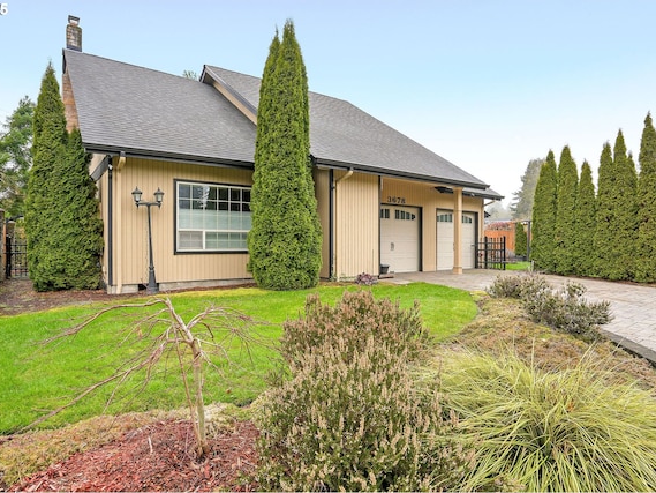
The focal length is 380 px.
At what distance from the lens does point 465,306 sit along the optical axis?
6.23 meters

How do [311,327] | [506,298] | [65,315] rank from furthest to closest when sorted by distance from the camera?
[506,298] → [65,315] → [311,327]

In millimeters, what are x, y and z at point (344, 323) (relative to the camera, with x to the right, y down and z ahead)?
(124, 593, 2906)

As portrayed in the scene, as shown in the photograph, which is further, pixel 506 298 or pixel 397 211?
pixel 397 211

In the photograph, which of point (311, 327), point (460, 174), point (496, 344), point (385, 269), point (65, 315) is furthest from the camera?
point (460, 174)

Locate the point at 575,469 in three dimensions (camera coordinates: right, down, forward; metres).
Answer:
(1.10, 0.98, 1.68)

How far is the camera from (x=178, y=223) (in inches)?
325

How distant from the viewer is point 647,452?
5.46 ft

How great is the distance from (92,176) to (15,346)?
6.86m

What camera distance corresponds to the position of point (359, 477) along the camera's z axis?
1355 mm

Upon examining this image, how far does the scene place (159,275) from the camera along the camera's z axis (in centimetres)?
805

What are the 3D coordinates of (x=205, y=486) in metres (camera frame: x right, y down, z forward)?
(-0.55, 1.07, 1.69)

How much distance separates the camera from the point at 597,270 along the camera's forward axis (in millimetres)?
11149

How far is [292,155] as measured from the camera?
26.7 feet

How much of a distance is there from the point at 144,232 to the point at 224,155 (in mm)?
2394

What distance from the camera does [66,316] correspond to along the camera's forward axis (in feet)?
17.6

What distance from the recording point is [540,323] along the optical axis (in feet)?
15.7

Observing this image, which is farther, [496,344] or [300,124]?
[300,124]

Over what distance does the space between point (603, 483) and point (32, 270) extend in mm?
9776

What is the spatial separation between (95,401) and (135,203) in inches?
230

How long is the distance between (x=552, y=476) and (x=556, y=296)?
3835mm

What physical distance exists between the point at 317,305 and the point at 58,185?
7759 millimetres

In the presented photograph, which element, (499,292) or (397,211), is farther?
(397,211)
